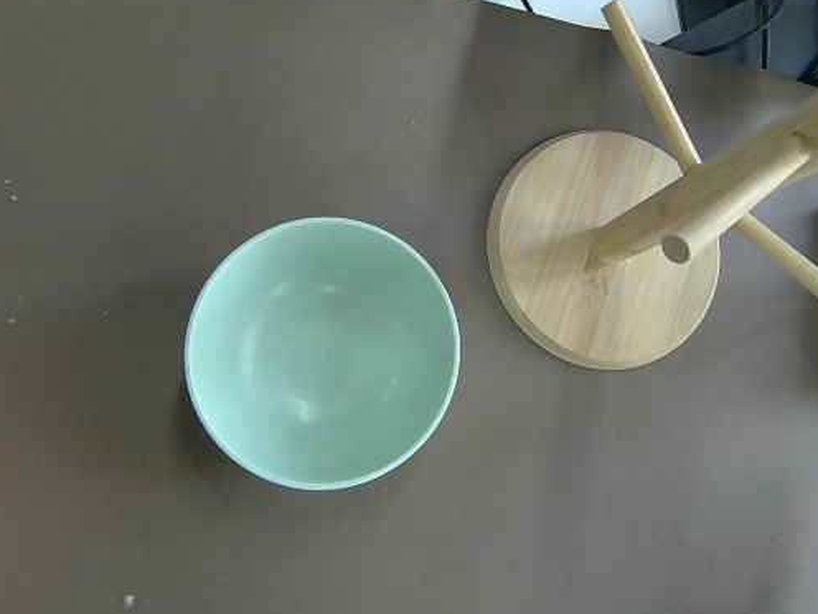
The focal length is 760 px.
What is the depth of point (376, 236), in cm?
39.7
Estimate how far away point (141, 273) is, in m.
0.424
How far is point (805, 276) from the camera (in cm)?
32.4
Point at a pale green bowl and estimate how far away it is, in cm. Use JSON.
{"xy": [322, 345], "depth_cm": 42.2}
